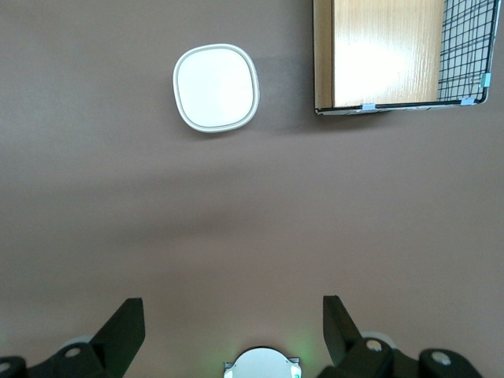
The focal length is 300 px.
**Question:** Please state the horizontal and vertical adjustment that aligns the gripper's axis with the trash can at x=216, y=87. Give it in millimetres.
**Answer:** Left by 52 millimetres and up by 171 millimetres.

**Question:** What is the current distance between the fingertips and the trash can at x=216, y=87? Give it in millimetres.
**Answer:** 384 millimetres.

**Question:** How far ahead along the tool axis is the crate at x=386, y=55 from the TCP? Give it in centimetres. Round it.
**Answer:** 31 centimetres.

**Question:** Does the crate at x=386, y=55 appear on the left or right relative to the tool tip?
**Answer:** Right.

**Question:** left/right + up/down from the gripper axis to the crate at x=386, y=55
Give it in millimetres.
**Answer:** Right by 197 millimetres and up by 210 millimetres.

